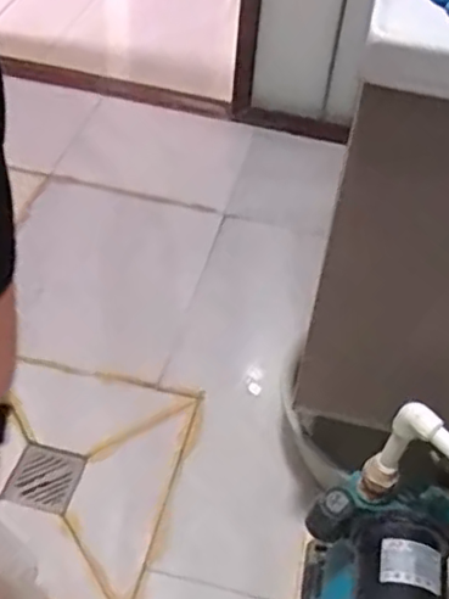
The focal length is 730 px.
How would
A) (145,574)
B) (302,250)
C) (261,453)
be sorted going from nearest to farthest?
(145,574)
(261,453)
(302,250)

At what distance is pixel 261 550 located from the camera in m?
1.087

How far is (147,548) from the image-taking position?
1.105 meters

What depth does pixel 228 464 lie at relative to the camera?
118.6 cm

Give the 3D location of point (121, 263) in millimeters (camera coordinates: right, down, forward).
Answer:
(-232, -80, 1663)

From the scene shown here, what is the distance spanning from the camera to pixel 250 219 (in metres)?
1.543

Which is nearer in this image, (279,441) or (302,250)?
(279,441)

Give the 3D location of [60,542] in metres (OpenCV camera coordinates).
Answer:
(-0.249, 0.368, 1.110)

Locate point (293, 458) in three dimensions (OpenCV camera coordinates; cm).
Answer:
(11.3, 25.8, 117.9)

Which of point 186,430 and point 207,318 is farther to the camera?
point 207,318

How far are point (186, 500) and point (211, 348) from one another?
0.427m

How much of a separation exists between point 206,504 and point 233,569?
116 millimetres

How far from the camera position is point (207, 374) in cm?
148.9

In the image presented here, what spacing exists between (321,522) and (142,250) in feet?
3.142

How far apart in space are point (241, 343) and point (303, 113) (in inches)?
22.81

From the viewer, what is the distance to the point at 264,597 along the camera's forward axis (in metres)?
1.037

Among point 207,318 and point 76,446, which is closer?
point 76,446

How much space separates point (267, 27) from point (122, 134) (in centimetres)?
42.1

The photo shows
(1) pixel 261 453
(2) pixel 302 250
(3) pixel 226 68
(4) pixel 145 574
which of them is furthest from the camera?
(3) pixel 226 68

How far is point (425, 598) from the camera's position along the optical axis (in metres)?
0.753

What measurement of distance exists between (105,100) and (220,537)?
1151mm

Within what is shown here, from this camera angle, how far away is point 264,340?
4.809 ft

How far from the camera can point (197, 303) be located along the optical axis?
61.78 inches
